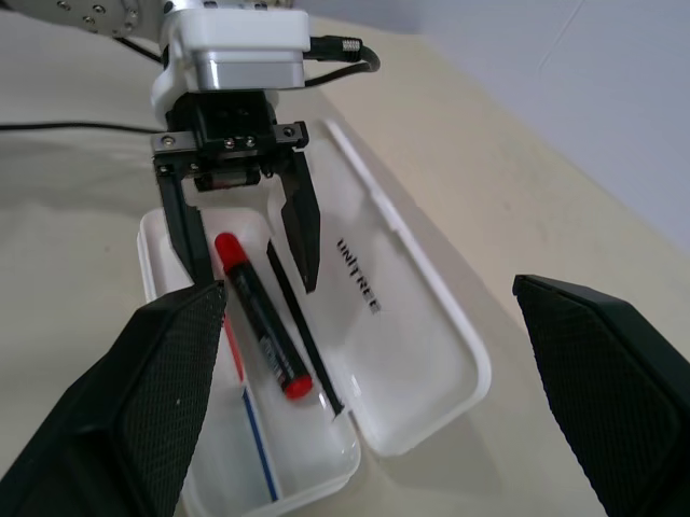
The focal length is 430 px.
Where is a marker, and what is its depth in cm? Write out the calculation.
Position in the image: (281, 354)
Edge pixels: (249, 322), (274, 308)
Size in the image = √((274 − 249)² + (322 − 308)²) = 29 px
Real size ≈ 1.7 cm
Distance = focal length × real size ÷ size in the image = 430 × 1.7 ÷ 29 = 25.2 cm
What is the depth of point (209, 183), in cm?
22.1
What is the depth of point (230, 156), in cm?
19.8
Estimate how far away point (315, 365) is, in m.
0.258
